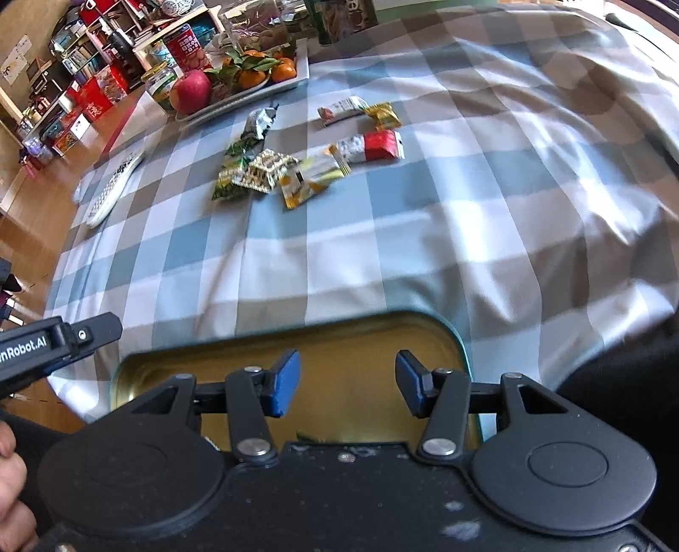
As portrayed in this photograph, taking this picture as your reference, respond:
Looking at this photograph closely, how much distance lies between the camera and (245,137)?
1.262ft

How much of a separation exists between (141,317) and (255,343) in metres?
0.184

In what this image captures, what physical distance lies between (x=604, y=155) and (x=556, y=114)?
81mm

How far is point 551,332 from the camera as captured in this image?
214mm

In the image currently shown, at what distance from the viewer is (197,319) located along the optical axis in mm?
283

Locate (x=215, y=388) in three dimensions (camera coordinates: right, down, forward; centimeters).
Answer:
(-4.0, 3.3, 8.6)

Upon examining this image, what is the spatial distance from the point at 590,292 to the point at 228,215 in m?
0.378

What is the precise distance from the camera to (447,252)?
249 mm

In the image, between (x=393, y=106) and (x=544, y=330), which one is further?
(x=393, y=106)

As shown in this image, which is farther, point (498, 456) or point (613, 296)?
point (613, 296)

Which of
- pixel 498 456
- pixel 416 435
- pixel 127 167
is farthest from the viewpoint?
pixel 127 167

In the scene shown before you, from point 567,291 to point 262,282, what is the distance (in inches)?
10.48

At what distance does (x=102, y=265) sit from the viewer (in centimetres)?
37.1

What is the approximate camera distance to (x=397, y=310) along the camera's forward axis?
194 mm

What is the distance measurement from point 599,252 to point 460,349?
0.171 metres

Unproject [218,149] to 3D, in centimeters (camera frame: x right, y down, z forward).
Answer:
(-19.0, -18.9, 41.0)

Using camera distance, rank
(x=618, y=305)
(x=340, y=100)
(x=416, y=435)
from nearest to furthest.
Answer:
(x=416, y=435) < (x=618, y=305) < (x=340, y=100)

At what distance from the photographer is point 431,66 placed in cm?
37.9

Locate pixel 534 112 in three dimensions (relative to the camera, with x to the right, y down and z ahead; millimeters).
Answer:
(228, -204, 302)

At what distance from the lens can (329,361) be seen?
0.222 m

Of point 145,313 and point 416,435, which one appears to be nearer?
point 416,435

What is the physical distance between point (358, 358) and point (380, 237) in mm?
109

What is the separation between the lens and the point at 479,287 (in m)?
0.228
